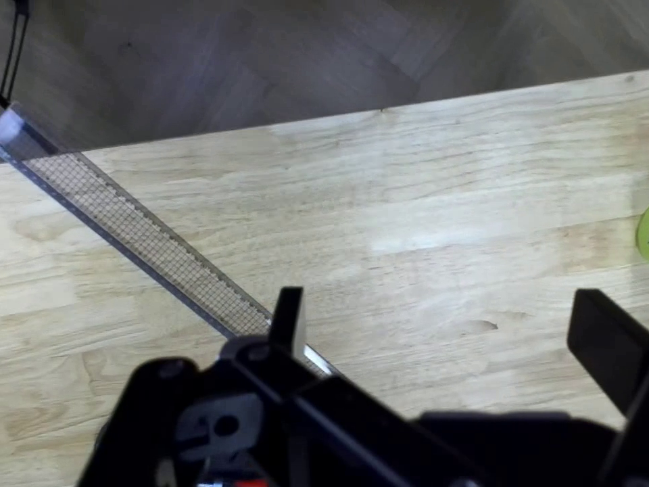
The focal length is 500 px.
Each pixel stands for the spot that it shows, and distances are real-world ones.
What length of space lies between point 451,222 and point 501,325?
129 millimetres

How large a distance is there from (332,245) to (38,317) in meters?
0.290

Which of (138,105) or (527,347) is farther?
(138,105)

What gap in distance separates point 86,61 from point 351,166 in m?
0.870

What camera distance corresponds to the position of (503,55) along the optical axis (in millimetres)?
1097

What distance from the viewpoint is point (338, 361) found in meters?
0.519

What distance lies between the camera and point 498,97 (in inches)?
17.56

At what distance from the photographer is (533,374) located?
0.535 m

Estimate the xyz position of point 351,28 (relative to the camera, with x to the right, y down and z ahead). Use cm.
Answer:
(5.8, -46.4, 107.2)

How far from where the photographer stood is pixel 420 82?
1108 mm

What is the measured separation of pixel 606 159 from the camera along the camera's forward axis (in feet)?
1.533

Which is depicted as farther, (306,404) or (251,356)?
(251,356)

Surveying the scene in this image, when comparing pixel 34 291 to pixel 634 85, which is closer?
pixel 634 85

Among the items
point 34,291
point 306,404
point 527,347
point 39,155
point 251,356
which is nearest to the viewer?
point 306,404

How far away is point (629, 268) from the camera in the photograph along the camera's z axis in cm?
50.2

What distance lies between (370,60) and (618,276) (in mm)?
760

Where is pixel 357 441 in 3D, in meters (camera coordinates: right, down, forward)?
(0.005, 0.033, 0.081)

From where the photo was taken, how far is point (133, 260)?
47.5 centimetres

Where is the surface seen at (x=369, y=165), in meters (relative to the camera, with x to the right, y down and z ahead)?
(0.042, -0.073, 0.460)

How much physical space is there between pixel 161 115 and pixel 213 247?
2.422 feet

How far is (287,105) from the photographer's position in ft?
3.648

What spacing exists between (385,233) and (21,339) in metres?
0.367

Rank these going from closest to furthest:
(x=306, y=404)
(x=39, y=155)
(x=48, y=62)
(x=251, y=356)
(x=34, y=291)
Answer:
(x=306, y=404)
(x=251, y=356)
(x=39, y=155)
(x=34, y=291)
(x=48, y=62)
